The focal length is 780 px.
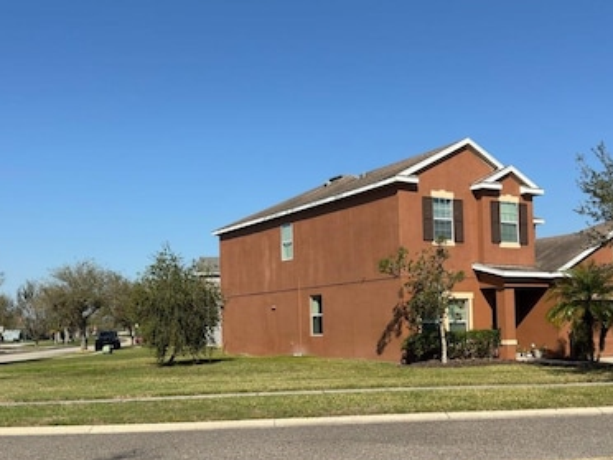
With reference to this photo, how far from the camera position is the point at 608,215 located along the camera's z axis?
1777 centimetres

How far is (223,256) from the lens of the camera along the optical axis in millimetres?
37117

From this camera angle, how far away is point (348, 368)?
909 inches

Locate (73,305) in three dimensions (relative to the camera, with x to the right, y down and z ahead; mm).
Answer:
(-19608, 6420, 65566)

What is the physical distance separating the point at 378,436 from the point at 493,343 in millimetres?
15317

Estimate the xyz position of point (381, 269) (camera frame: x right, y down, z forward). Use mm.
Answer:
(2408, 1274, 24759)

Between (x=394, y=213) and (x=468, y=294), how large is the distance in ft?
12.6

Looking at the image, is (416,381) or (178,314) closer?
(416,381)

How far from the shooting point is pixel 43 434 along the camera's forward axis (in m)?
11.6

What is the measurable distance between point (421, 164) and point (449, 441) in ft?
54.8

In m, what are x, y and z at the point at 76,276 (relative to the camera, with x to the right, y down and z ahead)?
(-19.48, 3.96, 66.26)

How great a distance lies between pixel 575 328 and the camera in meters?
25.2

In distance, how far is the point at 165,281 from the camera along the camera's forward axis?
2658 centimetres

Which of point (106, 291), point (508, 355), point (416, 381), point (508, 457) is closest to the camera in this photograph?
point (508, 457)

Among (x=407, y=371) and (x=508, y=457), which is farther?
(x=407, y=371)

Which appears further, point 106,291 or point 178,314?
point 106,291

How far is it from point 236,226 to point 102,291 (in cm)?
3486

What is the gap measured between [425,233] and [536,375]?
7.65 meters

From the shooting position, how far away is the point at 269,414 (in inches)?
500

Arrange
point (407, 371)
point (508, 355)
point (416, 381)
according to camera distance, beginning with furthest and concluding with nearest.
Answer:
point (508, 355)
point (407, 371)
point (416, 381)

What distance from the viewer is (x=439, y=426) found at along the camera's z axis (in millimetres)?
11453

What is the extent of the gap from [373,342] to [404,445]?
16.9 meters

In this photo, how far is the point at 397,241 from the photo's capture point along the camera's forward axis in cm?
2547
